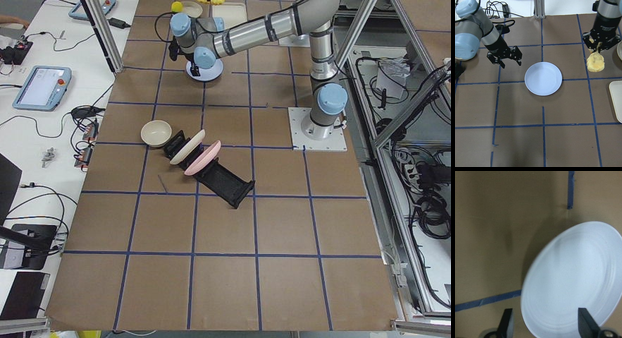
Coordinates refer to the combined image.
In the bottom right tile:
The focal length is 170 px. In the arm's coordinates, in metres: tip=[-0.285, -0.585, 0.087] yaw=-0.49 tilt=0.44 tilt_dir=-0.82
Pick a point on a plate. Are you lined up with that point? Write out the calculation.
Plate: at (574, 280)
Going straight down, the gripper lands at: (515, 283)
Gap right in the image ≈ 0.102 m
Gap up in the image ≈ -0.016 m
Image right, in the arm's axes = (cos(yaw), sin(yaw)) = (cos(-0.49), sin(-0.49)) = (0.882, -0.471)
Image up, in the arm's axes = (-sin(yaw), cos(yaw)) = (0.471, 0.882)
Move = gap right × image right + gap up × image up = 0.102 × (0.882, -0.471) + (-0.016) × (0.471, 0.882) = (0.082, -0.062) m
Goal = tip + move = (-0.285, -0.585) + (0.082, -0.062) = (-0.203, -0.647) m
Distance to move = √(0.082² + (-0.062)²) = 0.103 m
Lined up (within 0.02 m)? 0.103 ≥ 0.02, so no
